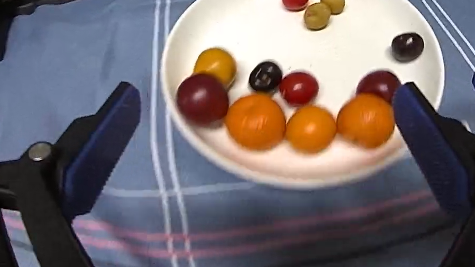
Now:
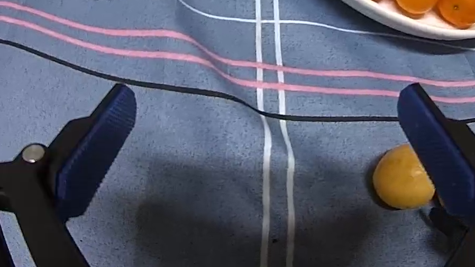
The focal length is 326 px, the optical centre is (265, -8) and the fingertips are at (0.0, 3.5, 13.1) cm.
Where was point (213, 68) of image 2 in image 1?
[129, 249]
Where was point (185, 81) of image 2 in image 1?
[110, 260]
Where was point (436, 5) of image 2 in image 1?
[338, 135]
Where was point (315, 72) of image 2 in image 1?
[218, 234]
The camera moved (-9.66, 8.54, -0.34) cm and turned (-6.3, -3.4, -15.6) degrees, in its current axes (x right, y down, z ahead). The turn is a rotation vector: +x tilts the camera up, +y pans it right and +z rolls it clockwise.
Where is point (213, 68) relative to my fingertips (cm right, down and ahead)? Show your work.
Same point in image 1: (129, 249)
Lens distortion: too large to triangulate
Depth by eye ≈ 18.7 cm
Right of the camera ≈ -3.1 cm
Down from the camera ≈ 4.5 cm
Offset = (right, down, depth) - fingertips = (-3.1, 4.5, 18.7) - (0.0, 3.5, 13.1) = (-3.1, 1.0, 5.6) cm
Between the fingers? no
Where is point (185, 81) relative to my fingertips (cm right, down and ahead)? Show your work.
Same point in image 1: (110, 260)
Lens distortion: too large to triangulate
Depth by eye ≈ 18.0 cm
Right of the camera ≈ -4.6 cm
Down from the camera ≈ 5.2 cm
Offset = (right, down, depth) - fingertips = (-4.6, 5.2, 18.0) - (0.0, 3.5, 13.1) = (-4.6, 1.7, 4.9) cm
Between the fingers? no
